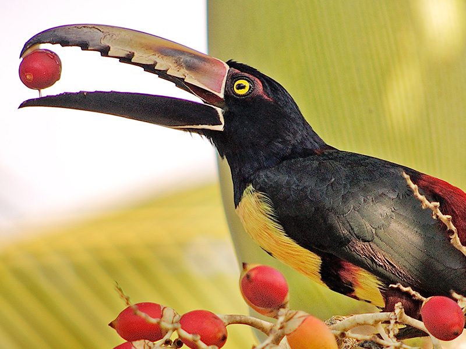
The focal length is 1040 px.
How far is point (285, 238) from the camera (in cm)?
70.7
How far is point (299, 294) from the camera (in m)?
0.768
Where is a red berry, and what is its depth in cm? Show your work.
Location: (138, 323)
Edges: (108, 325), (160, 317)
Apparent size = sqrt((160 - 108)**2 + (325 - 317)**2) = 53 px
Actual size ~ 2.8 cm
Depth = focal length * actual size / apparent size = 1040 * 2.8 / 53 = 54.9 cm
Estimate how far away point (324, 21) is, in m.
0.790
